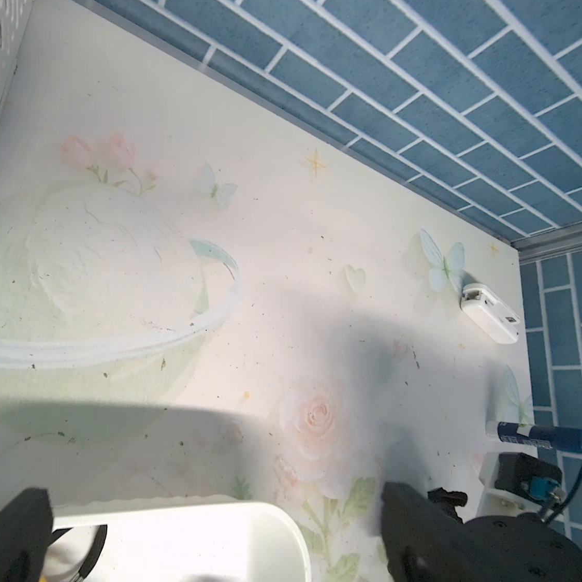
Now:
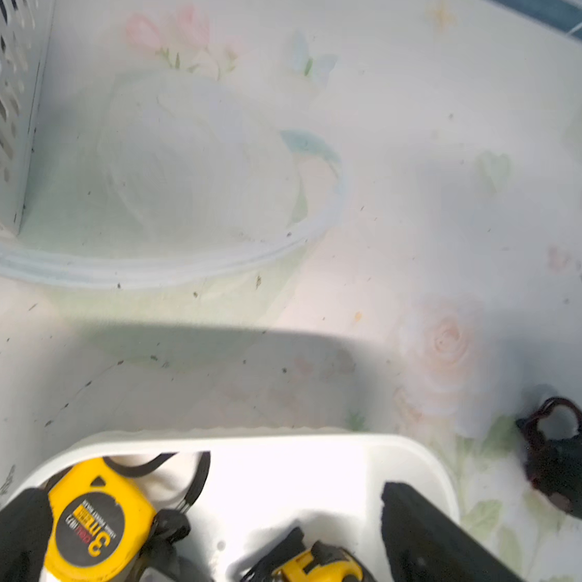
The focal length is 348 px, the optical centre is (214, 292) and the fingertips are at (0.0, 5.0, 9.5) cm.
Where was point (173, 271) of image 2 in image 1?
[86, 353]
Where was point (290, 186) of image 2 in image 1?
[195, 284]
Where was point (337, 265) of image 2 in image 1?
[231, 351]
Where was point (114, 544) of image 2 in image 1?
out of view
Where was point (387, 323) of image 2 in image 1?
[270, 401]
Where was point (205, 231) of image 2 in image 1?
[118, 319]
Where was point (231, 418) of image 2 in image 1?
[130, 490]
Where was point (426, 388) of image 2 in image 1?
[301, 456]
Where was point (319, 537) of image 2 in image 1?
out of view
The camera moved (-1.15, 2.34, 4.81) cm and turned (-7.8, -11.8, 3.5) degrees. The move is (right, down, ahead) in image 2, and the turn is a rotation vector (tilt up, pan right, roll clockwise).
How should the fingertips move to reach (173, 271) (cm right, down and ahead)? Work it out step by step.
Match in image 1: (86, 353)
Lens distortion: small, but non-square pixels can throw off triangulation
Depth by eye ≈ 23.3 cm
Right of the camera = (x - centre x) * depth / focal length = (173 - 214) * 23.3 / 348 = -2.7 cm
Down from the camera = (y - centre y) * depth / focal length = (271 - 292) * 23.3 / 348 = -1.4 cm
Offset = (right, down, depth) - fingertips = (-2.7, -1.4, 23.3) - (0.0, 5.0, 9.5) = (-2.7, -6.4, 13.8) cm
Between the fingers? no
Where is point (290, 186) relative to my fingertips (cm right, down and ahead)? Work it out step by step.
Match in image 1: (195, 284)
Lens distortion: small, but non-square pixels can throw off triangulation
Depth by eye ≈ 26.0 cm
Right of the camera ≈ 5.7 cm
Down from the camera ≈ -7.5 cm
Offset = (right, down, depth) - fingertips = (5.7, -7.5, 26.0) - (0.0, 5.0, 9.5) = (5.7, -12.5, 16.5) cm
Between the fingers? no
